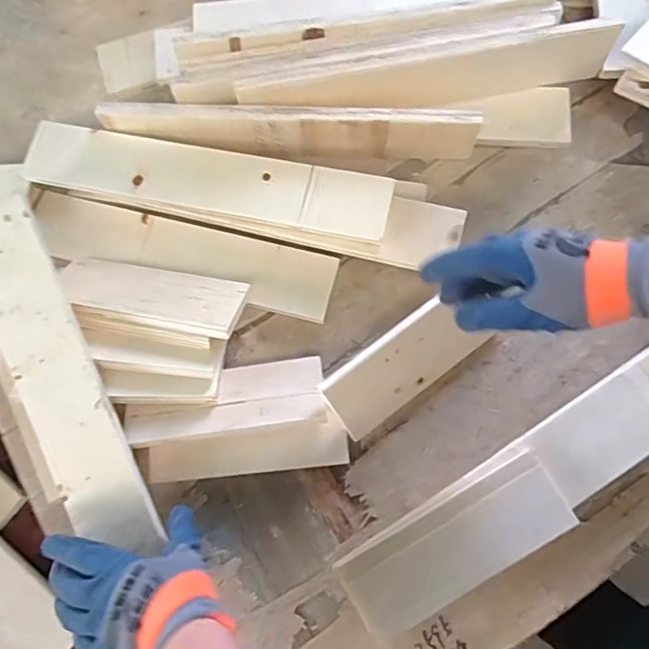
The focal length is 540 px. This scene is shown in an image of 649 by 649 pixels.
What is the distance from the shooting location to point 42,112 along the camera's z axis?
679mm

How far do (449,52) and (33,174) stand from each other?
1.533 ft

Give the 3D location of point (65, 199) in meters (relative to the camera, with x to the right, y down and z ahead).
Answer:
(-0.293, -0.141, 0.616)

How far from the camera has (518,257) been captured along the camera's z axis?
0.383m

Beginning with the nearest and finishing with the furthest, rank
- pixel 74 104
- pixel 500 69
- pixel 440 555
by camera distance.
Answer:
1. pixel 440 555
2. pixel 500 69
3. pixel 74 104

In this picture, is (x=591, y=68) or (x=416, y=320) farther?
(x=591, y=68)

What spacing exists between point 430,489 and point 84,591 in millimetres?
313

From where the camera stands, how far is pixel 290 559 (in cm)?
52.3

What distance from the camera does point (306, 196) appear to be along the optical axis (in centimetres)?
56.9

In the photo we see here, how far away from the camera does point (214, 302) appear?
54.1 cm

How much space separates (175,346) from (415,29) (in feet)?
1.342

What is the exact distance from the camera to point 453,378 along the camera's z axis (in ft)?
1.805

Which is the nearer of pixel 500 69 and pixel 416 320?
pixel 416 320

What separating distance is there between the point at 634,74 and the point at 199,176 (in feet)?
1.549

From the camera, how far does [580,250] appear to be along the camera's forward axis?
1.183 feet

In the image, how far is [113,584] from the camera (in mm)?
418

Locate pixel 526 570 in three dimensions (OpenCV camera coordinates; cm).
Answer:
(18.9, 22.9, 50.7)

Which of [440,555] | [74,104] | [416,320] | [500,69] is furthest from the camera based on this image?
[74,104]

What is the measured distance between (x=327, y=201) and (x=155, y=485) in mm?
335

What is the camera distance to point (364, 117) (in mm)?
559

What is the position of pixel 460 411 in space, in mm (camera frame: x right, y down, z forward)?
(137, 87, 545)

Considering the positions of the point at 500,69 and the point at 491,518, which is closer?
the point at 491,518

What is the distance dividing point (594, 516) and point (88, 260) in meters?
0.575
